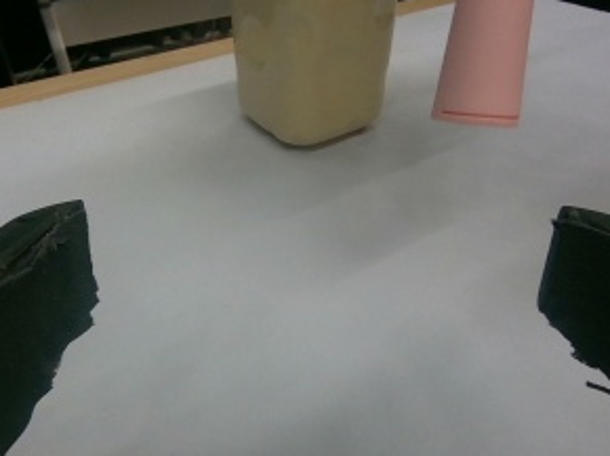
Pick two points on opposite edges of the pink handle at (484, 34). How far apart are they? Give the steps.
Physical span ~ 2.6 cm
Opposite edges: (452, 31), (527, 40)
Span in pixels = sqrt((527 - 452)**2 + (40 - 31)**2) = 76 px
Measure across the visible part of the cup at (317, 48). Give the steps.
Physical span ~ 9.6 cm
Opposite edges: (236, 48), (390, 48)
Span in pixels = 390 - 236 = 154 px
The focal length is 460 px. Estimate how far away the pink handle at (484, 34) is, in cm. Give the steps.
Distance = focal length * physical span / span in pixels = 460 * 2.6 / 76 = 15.7 cm
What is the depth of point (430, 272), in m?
0.216
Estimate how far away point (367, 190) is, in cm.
26.8
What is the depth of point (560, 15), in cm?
52.4
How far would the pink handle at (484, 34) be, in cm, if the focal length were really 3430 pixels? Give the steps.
Distance = focal length * physical span / span in pixels = 3430 * 2.6 / 76 = 117.3 cm
